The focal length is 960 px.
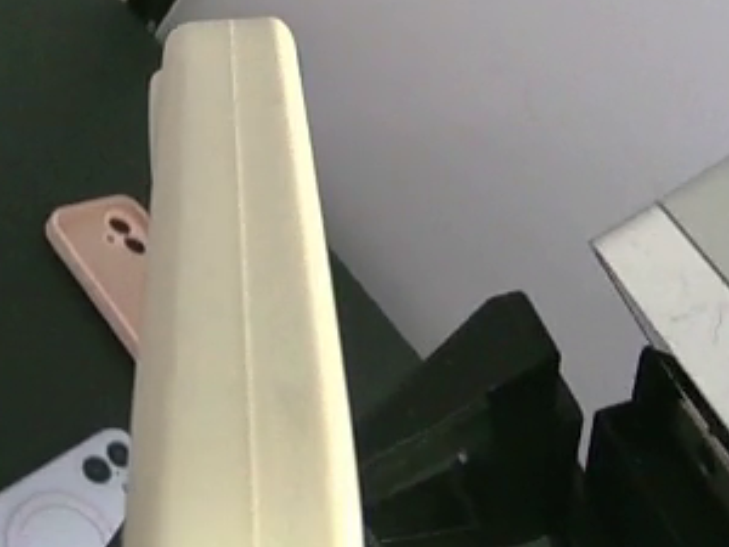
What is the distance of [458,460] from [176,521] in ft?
0.451

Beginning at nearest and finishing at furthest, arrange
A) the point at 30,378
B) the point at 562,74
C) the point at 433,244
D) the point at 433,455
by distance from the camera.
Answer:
the point at 433,455, the point at 30,378, the point at 562,74, the point at 433,244

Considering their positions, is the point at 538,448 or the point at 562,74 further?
the point at 562,74

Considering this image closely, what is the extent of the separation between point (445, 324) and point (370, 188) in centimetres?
12.7

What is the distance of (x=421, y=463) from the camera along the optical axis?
0.606 feet

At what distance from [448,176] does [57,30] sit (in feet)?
1.066

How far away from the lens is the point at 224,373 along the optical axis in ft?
0.224

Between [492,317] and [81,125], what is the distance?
52.8 centimetres

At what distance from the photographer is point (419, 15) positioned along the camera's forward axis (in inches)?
29.33

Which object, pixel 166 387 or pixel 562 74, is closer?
pixel 166 387

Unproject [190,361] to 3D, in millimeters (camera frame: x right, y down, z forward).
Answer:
(-13, 6, 69)

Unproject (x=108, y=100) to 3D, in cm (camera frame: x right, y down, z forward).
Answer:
(-19.1, -12.8, 68.9)

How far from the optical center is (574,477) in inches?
8.19

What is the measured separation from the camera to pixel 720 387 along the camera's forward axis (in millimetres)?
106

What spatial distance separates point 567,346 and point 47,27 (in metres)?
0.463

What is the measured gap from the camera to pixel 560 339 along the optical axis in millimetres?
743

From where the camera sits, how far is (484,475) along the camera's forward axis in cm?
19.6

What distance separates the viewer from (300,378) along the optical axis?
6.8 centimetres

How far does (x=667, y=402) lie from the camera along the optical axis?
0.182m

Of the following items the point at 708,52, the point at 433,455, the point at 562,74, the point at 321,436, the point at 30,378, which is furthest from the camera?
the point at 562,74

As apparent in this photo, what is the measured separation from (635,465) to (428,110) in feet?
1.946

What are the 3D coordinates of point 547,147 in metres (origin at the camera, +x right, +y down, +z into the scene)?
(0.132, -0.093, 0.717)

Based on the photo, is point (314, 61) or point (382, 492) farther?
point (314, 61)
